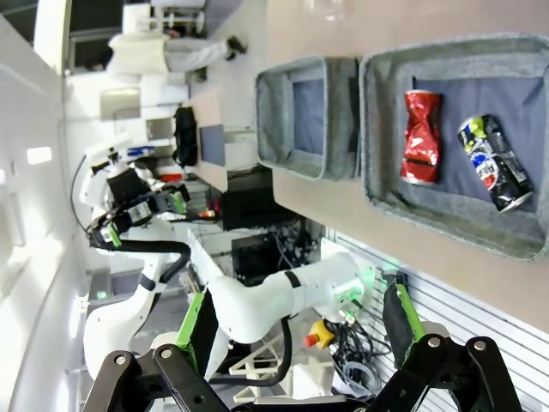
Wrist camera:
- Of the red can at pixel (x=422, y=138) and the point at (x=244, y=54), which one is farther from the camera?
- The point at (x=244, y=54)
- whether the point at (x=371, y=391) is farther from the viewer than the point at (x=523, y=366)
Write 1 for yes and 0 for no.
- 1
- What depth does the camera see the point at (x=117, y=190) at, in metres?
- 0.453 meters
- Next: depth of the point at (x=236, y=316) minus depth of the point at (x=121, y=170). Report lengths in metres.
- 0.195 meters
- How far does the point at (x=100, y=290) lie from the point of view of this shot, in metres?
- 4.521 meters
